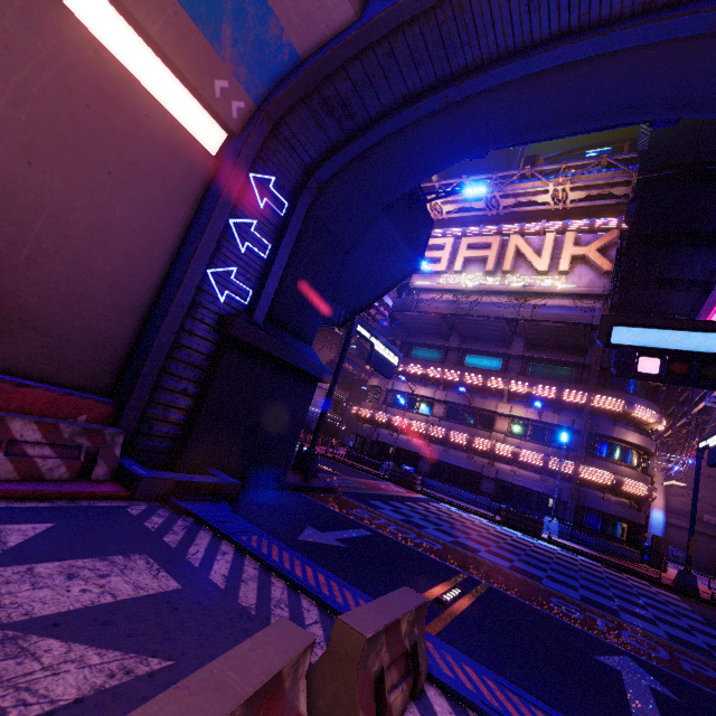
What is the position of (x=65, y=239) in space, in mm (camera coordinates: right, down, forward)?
(-5551, -2240, 6793)

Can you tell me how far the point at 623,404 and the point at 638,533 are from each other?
8.22m

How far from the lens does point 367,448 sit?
3108 cm

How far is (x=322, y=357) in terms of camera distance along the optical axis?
147 ft

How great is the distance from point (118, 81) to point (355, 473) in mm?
21259

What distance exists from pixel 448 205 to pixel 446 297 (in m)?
8.14

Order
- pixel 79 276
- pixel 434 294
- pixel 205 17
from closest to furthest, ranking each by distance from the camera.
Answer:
pixel 79 276, pixel 205 17, pixel 434 294

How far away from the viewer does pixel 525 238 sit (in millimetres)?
29406

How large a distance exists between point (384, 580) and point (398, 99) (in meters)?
11.3

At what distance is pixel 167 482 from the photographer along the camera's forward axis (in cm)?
685

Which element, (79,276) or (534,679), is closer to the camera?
(534,679)

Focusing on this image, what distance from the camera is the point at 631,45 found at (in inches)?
285

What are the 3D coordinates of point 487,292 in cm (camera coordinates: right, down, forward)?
(1084, -549, 3003)

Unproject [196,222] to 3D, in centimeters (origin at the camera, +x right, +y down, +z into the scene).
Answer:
(-389, -327, 862)

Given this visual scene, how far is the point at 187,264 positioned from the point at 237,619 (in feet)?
23.0

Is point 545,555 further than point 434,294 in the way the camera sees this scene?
No

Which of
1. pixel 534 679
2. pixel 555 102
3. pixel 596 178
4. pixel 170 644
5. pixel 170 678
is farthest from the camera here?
pixel 596 178

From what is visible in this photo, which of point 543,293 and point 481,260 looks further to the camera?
point 481,260

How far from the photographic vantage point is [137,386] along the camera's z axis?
7.56 meters

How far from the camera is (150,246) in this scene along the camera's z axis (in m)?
8.09

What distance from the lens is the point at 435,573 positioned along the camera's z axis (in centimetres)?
780

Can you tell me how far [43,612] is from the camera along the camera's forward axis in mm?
3135

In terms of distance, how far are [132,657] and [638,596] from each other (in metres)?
16.2
